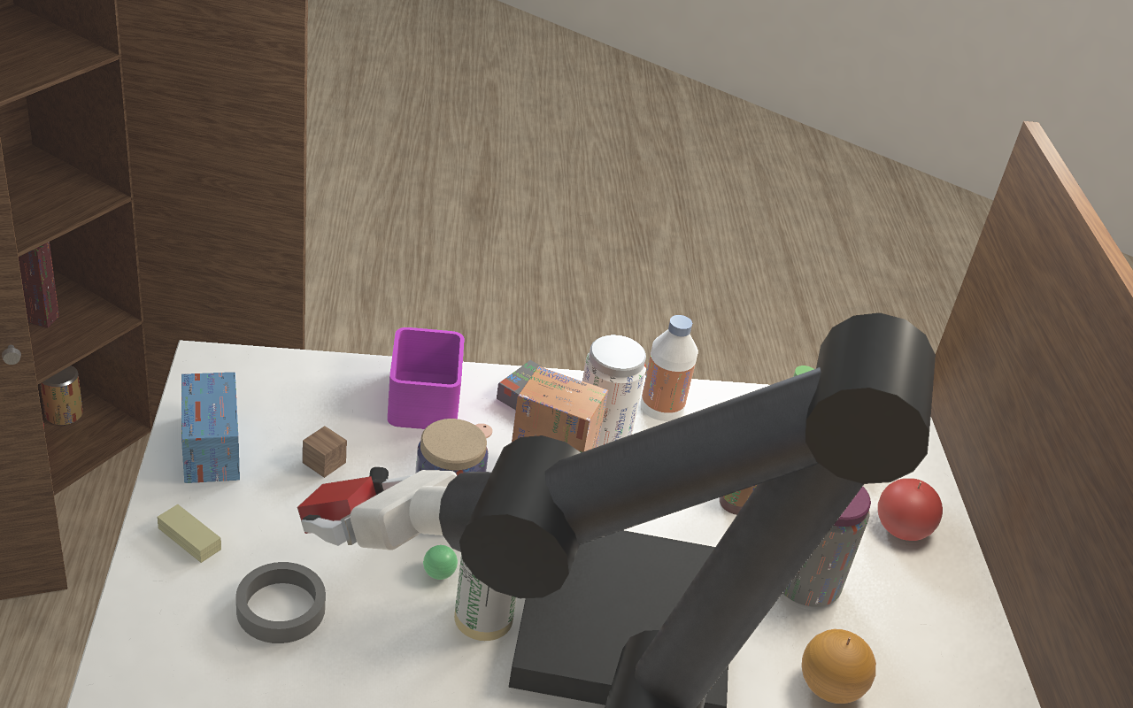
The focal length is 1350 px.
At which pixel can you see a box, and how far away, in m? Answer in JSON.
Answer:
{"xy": [210, 427], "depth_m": 1.612}

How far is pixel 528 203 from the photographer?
3.669 meters

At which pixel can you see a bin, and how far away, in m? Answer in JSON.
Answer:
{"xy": [425, 365], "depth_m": 1.843}

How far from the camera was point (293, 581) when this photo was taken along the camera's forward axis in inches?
60.21

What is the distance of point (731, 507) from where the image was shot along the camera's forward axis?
171.0 centimetres

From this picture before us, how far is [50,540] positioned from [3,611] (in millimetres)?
165

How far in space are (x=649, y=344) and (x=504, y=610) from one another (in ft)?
5.907

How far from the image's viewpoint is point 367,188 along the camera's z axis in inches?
142.58

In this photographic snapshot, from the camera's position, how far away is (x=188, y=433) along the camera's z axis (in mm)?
1600

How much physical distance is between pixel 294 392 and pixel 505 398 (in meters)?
0.281

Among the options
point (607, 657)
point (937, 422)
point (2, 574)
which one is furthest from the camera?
point (2, 574)

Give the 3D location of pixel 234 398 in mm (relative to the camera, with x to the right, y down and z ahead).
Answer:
(-409, 55, 1658)

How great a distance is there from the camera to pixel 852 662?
1.456 metres

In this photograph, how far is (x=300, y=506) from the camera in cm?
120.1

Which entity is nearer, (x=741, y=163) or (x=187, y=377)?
(x=187, y=377)

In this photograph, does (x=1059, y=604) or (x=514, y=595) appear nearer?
(x=514, y=595)

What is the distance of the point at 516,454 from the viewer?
1071mm

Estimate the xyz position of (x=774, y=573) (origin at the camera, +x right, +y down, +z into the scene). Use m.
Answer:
(0.167, 0.177, 1.087)

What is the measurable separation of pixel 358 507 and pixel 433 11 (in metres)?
3.643
